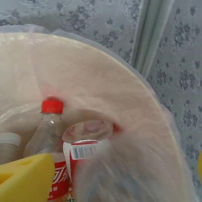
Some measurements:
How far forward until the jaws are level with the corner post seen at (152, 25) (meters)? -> 0.306 m
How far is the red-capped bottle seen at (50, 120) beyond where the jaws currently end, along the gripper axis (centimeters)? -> 14.4 cm
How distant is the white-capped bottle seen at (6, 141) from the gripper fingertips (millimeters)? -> 249 mm
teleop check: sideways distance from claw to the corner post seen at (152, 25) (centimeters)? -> Right: 5.8 cm
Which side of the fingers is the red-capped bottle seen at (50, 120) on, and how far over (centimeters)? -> Left: 10.5 cm
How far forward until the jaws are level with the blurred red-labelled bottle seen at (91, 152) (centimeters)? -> 9.1 cm
